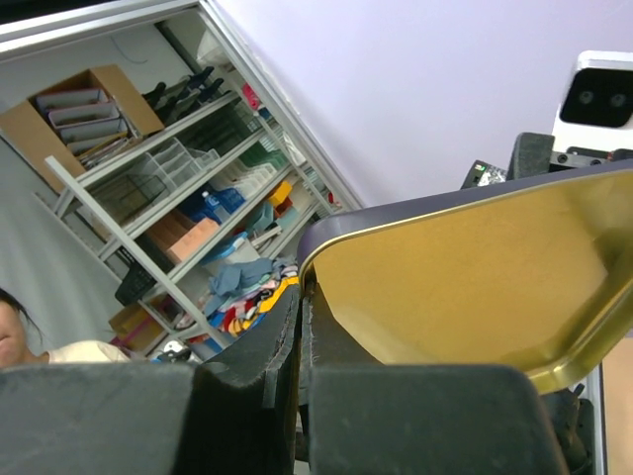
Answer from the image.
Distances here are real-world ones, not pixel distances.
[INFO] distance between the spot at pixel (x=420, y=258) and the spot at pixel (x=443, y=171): 56.9 cm
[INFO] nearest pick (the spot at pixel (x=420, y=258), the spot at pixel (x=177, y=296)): the spot at pixel (x=420, y=258)
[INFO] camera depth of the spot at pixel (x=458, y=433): 3.0 cm
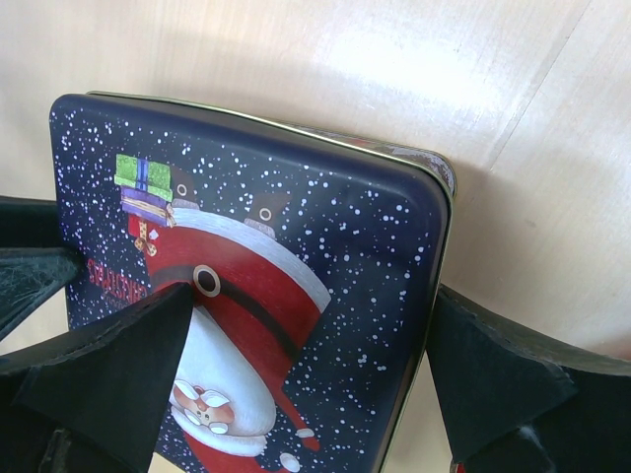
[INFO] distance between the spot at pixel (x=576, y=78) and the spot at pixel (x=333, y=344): 11.5 cm
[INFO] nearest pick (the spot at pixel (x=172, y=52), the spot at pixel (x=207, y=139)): the spot at pixel (x=207, y=139)
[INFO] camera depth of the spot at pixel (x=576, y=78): 12.2 cm
